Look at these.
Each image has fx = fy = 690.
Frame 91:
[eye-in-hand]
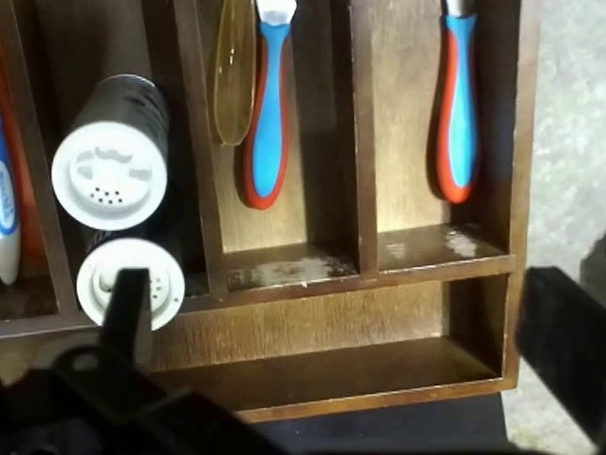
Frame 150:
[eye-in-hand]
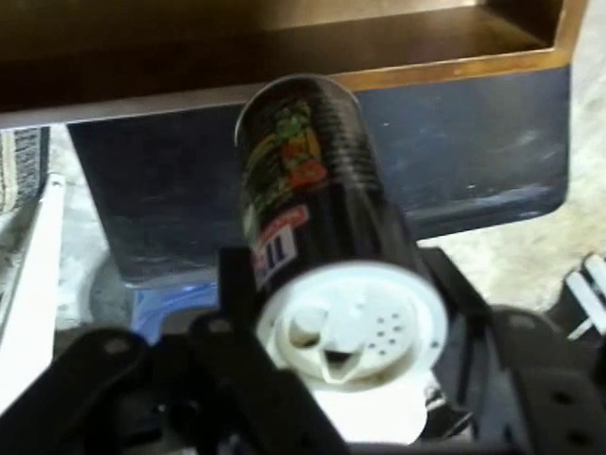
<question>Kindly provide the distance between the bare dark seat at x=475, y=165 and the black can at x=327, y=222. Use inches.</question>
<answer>8.4</answer>
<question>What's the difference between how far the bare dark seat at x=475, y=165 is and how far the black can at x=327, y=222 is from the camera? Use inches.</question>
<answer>7.8</answer>
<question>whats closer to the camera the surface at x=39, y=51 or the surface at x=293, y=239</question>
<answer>surface at x=293, y=239</answer>
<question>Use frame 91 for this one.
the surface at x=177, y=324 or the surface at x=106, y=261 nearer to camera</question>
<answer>surface at x=106, y=261</answer>
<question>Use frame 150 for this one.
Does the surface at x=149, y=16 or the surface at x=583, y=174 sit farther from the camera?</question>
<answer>surface at x=583, y=174</answer>
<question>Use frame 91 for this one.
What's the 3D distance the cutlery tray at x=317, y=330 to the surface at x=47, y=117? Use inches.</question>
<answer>7.3</answer>
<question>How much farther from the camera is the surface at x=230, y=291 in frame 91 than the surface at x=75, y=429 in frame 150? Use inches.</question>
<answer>8.8</answer>
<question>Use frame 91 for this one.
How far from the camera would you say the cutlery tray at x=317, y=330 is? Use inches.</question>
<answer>15.1</answer>
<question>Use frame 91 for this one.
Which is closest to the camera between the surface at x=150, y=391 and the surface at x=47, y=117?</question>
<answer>surface at x=150, y=391</answer>
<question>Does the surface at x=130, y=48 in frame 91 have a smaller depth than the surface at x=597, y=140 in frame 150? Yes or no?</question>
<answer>yes</answer>
